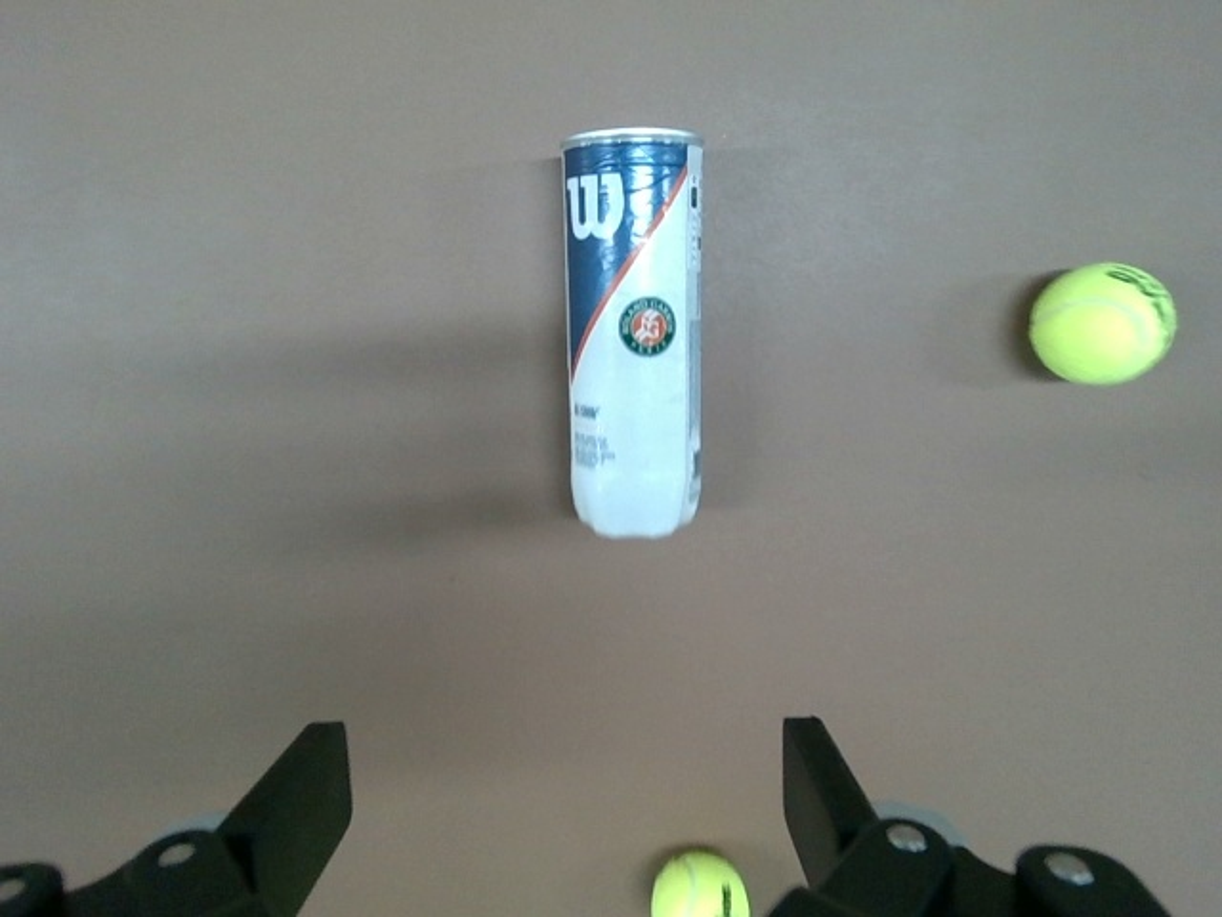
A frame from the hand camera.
[request] Find the true width of the can at pixel <634, 195>. Use a full sentence.
[reply] To grasp the can at pixel <634, 195>, the gripper must open about 6.9 centimeters.
[request] real length of the can at pixel <634, 195>? Use a full sentence.
[reply] Based on the photo, the length of the can at pixel <634, 195> is estimated at 20.6 centimeters.
[request] Quick check: how far is the can at pixel <634, 195> from the ball at pixel <1104, 316>? Use a full sentence.
[reply] Taking depth into account, the can at pixel <634, 195> and the ball at pixel <1104, 316> are 25.5 centimeters apart.
